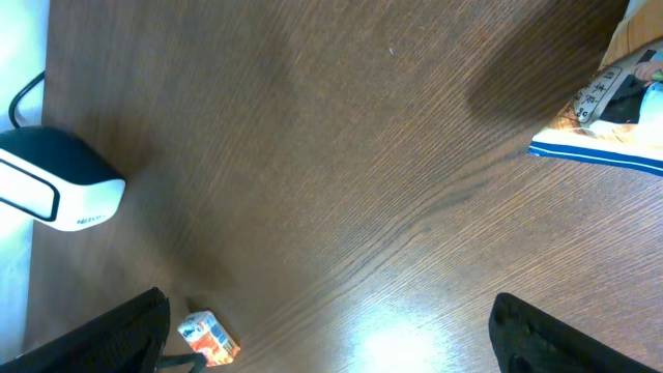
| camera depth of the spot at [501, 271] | 0.27 m |
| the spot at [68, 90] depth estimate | 0.39 m |
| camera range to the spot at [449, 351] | 0.32 m |
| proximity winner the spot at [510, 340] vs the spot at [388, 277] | The spot at [510, 340] |
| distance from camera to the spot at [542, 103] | 0.21 m |
